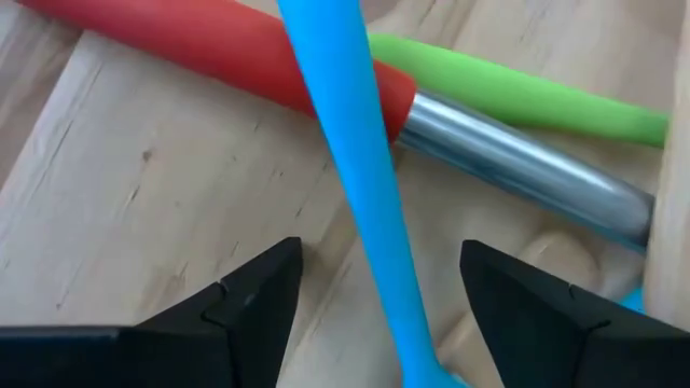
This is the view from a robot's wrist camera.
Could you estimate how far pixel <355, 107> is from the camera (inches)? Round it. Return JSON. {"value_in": 3}
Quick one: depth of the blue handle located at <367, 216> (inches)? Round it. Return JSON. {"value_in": 3}
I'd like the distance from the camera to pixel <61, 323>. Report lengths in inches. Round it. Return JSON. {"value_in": 4}
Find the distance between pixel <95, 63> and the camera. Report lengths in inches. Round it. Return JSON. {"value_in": 4}
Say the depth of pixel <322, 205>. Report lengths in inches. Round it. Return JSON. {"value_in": 4}
